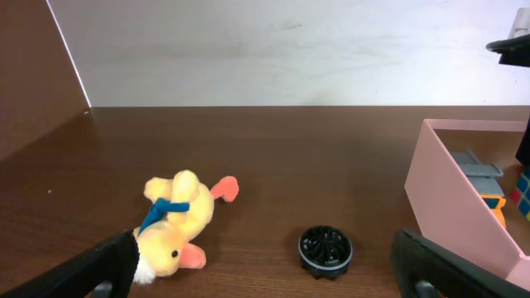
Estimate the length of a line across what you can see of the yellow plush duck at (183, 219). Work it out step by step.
Real size ≈ 9.8 cm
Edges: (170, 274), (195, 175)
Size in pixels = sqrt((195 - 170)^2 + (274 - 175)^2) = 102 px
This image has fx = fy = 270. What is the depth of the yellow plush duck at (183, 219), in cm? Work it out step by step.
Distance = focal length * real size / size in pixels = 270 * 9.8 / 102 = 25.9 cm
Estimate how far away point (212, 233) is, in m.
0.32
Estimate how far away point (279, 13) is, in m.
0.53
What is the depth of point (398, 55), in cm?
54.0
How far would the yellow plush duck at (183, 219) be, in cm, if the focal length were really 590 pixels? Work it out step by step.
Distance = focal length * real size / size in pixels = 590 * 9.8 / 102 = 56.7 cm
